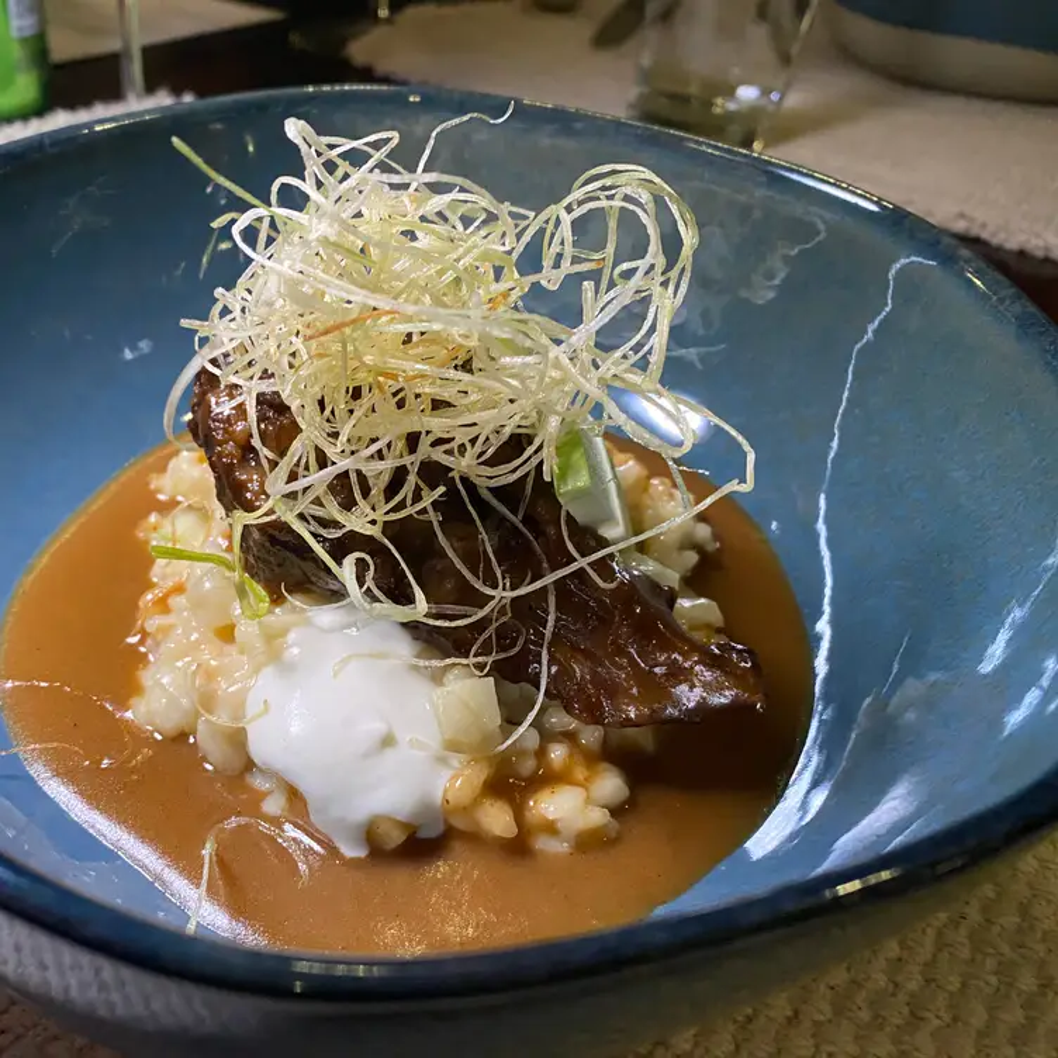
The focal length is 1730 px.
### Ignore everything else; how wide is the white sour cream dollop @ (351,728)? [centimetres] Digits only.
3.7

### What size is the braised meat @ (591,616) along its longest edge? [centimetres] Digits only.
9.9

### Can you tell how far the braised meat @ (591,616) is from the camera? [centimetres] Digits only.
27.6

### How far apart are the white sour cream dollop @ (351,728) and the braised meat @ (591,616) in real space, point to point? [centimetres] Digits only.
4.2

